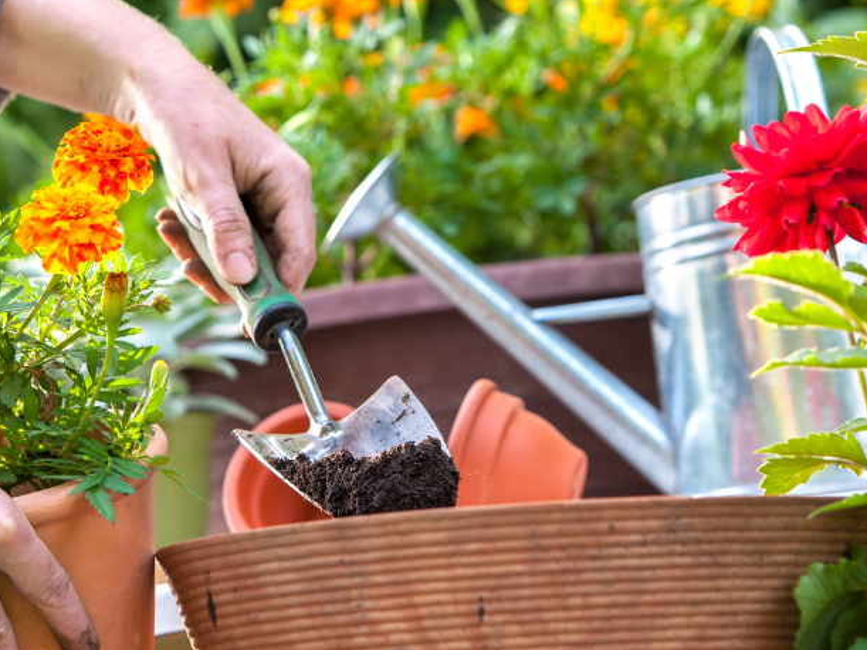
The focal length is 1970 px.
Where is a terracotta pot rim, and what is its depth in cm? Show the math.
Location: (490, 517)
Opposite edges: (161, 551), (825, 500)
Span in the image = sqrt((825 - 161)**2 + (551 - 500)**2) = 666 px
True span ~ 34.5 cm
Distance = focal length * true span / span in the image = 1970 * 34.5 / 666 = 102.0 cm
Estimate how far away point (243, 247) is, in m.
1.292
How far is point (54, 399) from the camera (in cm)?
121.1
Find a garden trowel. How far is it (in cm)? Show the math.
Location: (283, 338)
Opposite edges: (172, 202), (376, 454)
Span in the image = sqrt((376 - 172)**2 + (454 - 202)**2) = 324 px
True span ~ 21.0 cm
Distance = focal length * true span / span in the image = 1970 * 21.0 / 324 = 127.7 cm
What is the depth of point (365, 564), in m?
1.027
